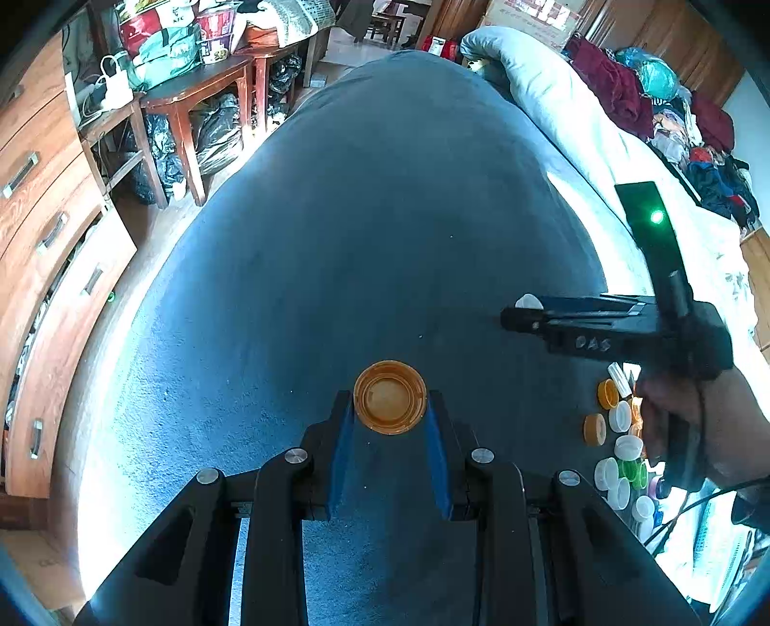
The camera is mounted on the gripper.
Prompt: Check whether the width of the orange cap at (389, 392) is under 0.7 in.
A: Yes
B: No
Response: B

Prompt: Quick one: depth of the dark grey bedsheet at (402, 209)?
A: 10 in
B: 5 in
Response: A

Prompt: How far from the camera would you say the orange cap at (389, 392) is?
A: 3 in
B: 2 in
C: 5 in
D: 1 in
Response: C

